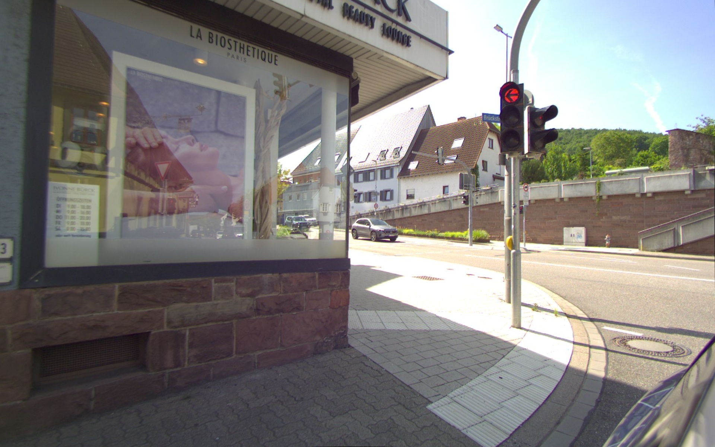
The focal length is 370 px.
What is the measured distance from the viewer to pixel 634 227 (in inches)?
973

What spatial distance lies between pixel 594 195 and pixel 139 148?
30.2m

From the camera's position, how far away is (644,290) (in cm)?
832

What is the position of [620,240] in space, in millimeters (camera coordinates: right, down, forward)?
(18507, 1377, 25511)

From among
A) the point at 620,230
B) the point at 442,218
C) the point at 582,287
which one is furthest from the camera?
the point at 442,218

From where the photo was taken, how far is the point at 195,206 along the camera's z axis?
3273 millimetres

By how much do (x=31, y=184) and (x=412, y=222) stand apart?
126 feet

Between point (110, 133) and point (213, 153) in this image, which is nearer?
point (110, 133)

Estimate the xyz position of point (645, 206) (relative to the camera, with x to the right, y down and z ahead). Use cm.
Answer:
(1945, -79, 2453)

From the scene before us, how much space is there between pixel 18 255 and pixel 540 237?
3200 centimetres

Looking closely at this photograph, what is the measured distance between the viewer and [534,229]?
30.1m

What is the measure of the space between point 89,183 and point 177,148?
0.78 metres

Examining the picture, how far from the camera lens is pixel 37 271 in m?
2.48

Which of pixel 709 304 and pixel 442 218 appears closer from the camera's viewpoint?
pixel 709 304

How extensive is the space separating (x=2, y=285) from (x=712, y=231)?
89.8 feet

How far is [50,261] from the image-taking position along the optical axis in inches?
102

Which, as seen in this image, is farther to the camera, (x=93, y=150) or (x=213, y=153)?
(x=213, y=153)

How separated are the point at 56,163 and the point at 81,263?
90 cm

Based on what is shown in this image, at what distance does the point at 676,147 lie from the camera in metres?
27.3

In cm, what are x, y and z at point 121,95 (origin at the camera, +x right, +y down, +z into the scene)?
(-206, -106, 329)

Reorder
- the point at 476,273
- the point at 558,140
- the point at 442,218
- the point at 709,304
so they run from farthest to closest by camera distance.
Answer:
1. the point at 558,140
2. the point at 442,218
3. the point at 476,273
4. the point at 709,304

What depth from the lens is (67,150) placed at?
3.05 metres

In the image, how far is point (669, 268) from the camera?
41.7ft
